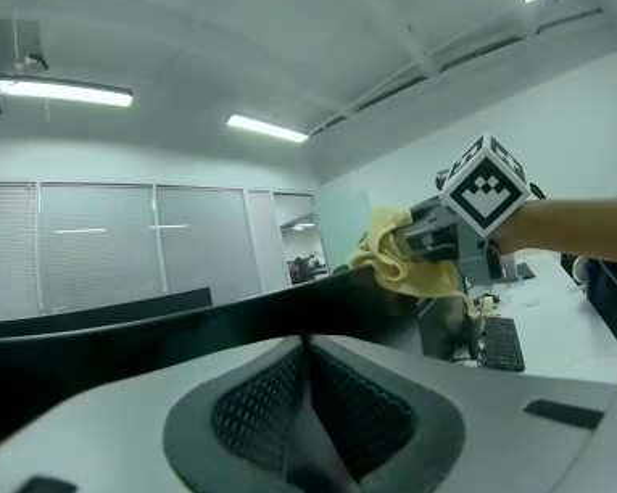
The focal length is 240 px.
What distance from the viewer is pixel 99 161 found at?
190.7 centimetres

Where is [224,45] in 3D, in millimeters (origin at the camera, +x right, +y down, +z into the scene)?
(-881, -2113, 1974)

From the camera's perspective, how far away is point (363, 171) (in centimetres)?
380.3

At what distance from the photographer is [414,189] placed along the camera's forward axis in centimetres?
331.0

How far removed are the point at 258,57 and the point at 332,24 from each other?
931 mm

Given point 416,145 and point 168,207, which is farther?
point 416,145

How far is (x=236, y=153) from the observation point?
3.188 meters

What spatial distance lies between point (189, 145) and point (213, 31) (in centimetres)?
138.8

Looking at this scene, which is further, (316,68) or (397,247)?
(316,68)

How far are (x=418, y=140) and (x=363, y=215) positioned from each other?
1409 millimetres

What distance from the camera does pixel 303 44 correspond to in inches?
89.12

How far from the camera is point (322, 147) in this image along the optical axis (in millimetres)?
4295

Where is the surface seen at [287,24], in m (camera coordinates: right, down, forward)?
(-0.202, -2.334, 1.949)

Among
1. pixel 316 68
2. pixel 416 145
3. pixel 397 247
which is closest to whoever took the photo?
pixel 397 247

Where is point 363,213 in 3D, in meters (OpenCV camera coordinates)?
(0.877, -0.520, 3.799)

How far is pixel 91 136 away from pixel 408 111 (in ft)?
13.805

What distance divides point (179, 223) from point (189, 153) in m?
0.913

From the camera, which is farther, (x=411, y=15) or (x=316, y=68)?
(x=316, y=68)

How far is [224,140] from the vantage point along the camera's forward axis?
3.066m

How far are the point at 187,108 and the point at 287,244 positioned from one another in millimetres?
2376

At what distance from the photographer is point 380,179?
11.900 ft

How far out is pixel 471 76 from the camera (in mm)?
2577

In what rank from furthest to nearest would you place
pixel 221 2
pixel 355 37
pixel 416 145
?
1. pixel 416 145
2. pixel 355 37
3. pixel 221 2
